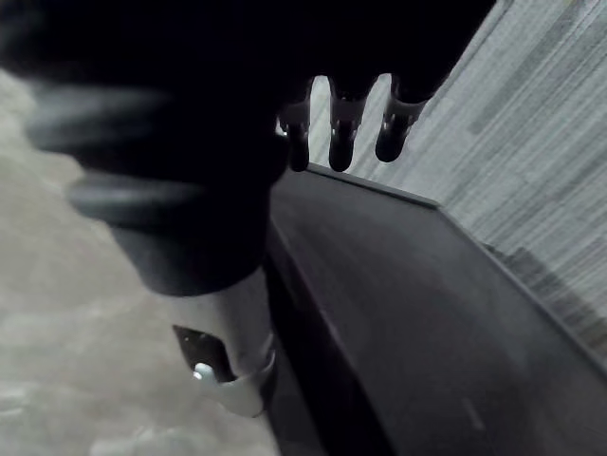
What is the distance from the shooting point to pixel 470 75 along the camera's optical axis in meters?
0.631

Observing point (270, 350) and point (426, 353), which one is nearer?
point (270, 350)

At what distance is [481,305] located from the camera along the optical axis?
7.85 inches

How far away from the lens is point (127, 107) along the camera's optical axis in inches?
1.59

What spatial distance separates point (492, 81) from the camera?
23.57 inches

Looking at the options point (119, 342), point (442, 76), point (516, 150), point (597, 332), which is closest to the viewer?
point (442, 76)

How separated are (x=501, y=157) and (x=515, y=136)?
1.74 inches

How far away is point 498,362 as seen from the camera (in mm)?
158

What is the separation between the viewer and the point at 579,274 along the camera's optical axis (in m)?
0.471

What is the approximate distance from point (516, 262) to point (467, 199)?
0.158m

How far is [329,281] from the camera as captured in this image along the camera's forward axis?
138 mm

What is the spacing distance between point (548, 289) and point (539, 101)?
1.158 ft

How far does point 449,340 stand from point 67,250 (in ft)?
0.692

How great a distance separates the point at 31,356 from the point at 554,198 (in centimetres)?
70.3

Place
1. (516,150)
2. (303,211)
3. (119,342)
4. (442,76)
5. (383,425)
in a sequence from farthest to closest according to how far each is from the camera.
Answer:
(516,150) > (303,211) > (119,342) > (383,425) > (442,76)

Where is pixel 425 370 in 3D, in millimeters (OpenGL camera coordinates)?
(60, -61, -131)

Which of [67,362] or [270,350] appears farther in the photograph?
[67,362]

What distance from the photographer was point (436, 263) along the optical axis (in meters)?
0.240

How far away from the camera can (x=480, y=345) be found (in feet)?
0.537

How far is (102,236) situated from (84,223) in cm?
1.2

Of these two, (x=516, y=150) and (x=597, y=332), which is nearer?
(x=597, y=332)

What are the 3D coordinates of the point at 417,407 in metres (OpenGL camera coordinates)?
(0.050, -0.069, -0.116)

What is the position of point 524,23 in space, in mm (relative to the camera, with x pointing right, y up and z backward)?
(459, 429, -558)
